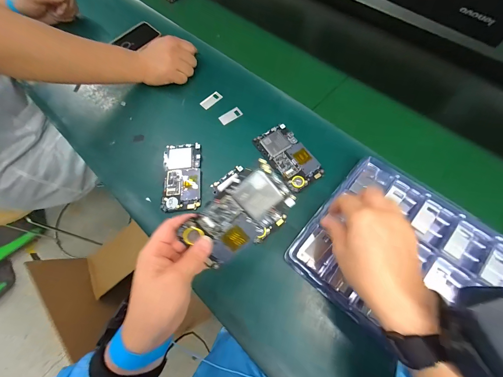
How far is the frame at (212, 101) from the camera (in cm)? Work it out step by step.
Endpoints: (202, 107), (220, 93)
Real span: about 4.5 cm
Span in the image = sqrt((220 - 202)^2 + (107 - 93)^2) = 23 px
Focal length: about 240 px
Distance = focal length * real span / span in the image = 240 * 4.5 / 23 = 47.0 cm
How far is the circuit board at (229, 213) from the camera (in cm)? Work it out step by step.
Endpoints: (188, 246), (278, 174)
Real span: about 12.7 cm
Span in the image = sqrt((278 - 188)^2 + (246 - 174)^2) = 115 px
Distance = focal length * real span / span in the image = 240 * 12.7 / 115 = 26.5 cm
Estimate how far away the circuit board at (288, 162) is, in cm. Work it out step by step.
Endpoints: (266, 131), (311, 183)
Real span: about 11.6 cm
Span in the image = sqrt((311 - 266)^2 + (183 - 131)^2) = 69 px
Distance = focal length * real span / span in the image = 240 * 11.6 / 69 = 40.3 cm
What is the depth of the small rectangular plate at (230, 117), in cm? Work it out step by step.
Endpoints: (220, 122), (240, 110)
Real span: about 4.5 cm
Span in the image = sqrt((240 - 220)^2 + (122 - 110)^2) = 23 px
Distance = focal length * real span / span in the image = 240 * 4.5 / 23 = 47.0 cm
